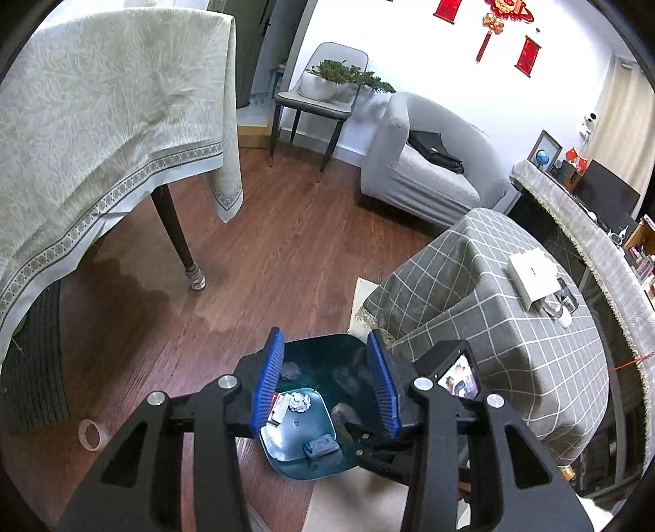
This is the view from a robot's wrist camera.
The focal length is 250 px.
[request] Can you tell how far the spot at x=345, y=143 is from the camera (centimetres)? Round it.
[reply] approximately 161 centimeters
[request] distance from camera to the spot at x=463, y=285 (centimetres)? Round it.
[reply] approximately 31 centimeters
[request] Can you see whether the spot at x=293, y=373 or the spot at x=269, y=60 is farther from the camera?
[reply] the spot at x=269, y=60
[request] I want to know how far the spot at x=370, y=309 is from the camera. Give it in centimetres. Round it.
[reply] approximately 53 centimeters
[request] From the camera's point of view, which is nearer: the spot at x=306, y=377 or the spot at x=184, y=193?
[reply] the spot at x=306, y=377
